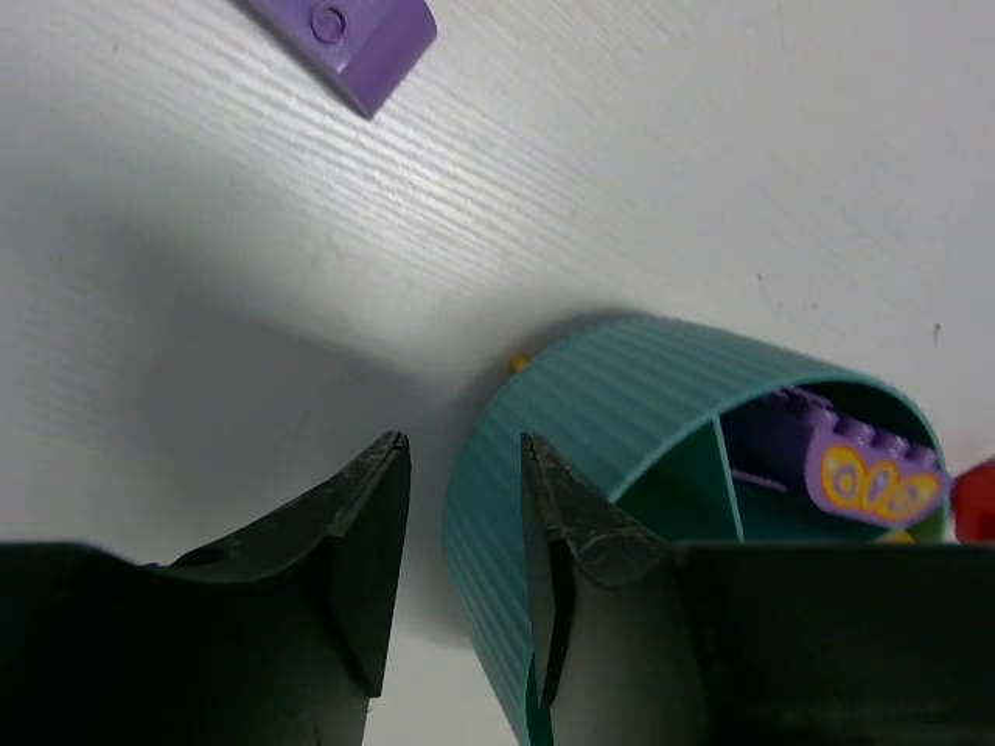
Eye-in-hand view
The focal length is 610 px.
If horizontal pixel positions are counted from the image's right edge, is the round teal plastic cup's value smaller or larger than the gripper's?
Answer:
Smaller
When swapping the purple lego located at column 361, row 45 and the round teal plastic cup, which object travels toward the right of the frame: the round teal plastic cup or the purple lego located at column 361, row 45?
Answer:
The purple lego
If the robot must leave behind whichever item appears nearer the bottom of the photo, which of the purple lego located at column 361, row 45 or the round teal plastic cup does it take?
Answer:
The purple lego
